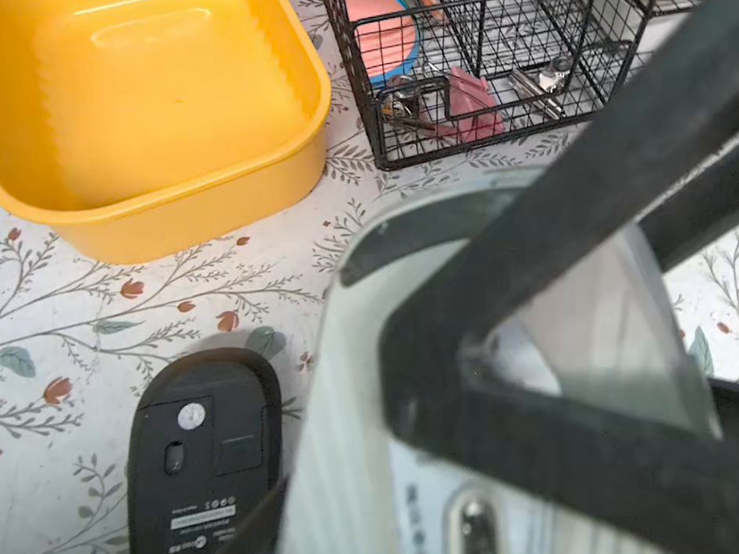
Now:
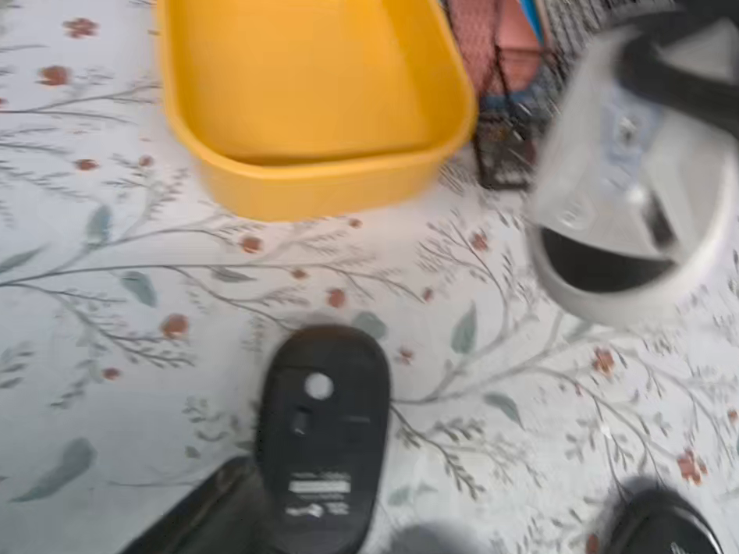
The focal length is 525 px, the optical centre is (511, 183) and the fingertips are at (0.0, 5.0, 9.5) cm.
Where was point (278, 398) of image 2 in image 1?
[149, 438]
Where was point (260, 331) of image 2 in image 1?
[148, 373]
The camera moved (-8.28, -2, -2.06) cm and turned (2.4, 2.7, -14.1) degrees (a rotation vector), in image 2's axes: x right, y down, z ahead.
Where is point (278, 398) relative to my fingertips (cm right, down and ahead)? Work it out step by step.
Match in image 1: (149, 438)
Lens distortion: small
Without the rotation = (149, 438) rotated by (-2.4, -2.7, 14.1) degrees = (46, 370)
Disparity in x = 46 - 278 = -232 px
Pixels from centre = 46 - 511 = -465 px
Depth = (focal length * move right - pixels from centre * move ahead) / disparity = (525 * (-8.28) - (-465) * (-2.06)) / (-232) = (-4347 - 957.9) / (-232) = -5304.9 / (-232) = 22.9 cm
Right of the camera ~ -10.1 cm
Down from the camera ~ 8.8 cm
From the fingertips = (right, down, depth) - fingertips = (-10.1, 8.8, 22.9) - (0.0, 5.0, 9.5) = (-10.1, 3.8, 13.4) cm
If I closed now, would that point be between the fingertips? no
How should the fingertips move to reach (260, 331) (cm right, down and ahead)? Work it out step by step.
Match in image 1: (148, 373)
Lens distortion: small
Without the rotation = (148, 373) rotated by (-2.4, -2.7, 14.1) degrees = (65, 303)
Disparity in x = 65 - 260 = -195 px
Pixels from centre = 65 - 511 = -446 px
Depth = (focal length * move right - pixels from centre * move ahead) / disparity = (525 * (-8.28) - (-446) * (-2.06)) / (-195) = (-4347 - 918.76) / (-195) = -5265.76 / (-195) = 27.0 cm
Right of the camera ~ -12.9 cm
Down from the camera ~ 7.1 cm
From the fingertips = (right, down, depth) - fingertips = (-12.9, 7.1, 27.0) - (0.0, 5.0, 9.5) = (-12.9, 2.1, 17.5) cm
If I closed now, would that point be between the fingertips? no
